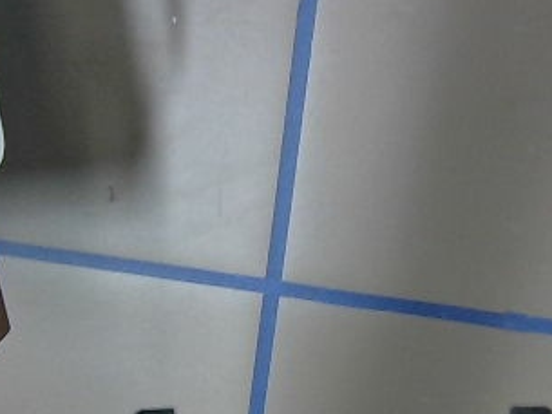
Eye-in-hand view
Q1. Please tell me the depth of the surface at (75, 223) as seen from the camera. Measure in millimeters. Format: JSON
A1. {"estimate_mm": 503}

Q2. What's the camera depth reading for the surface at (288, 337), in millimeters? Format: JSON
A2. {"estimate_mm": 509}

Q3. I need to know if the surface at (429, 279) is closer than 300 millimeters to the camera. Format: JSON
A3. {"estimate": false}

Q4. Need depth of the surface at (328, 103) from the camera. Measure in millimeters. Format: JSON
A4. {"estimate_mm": 464}

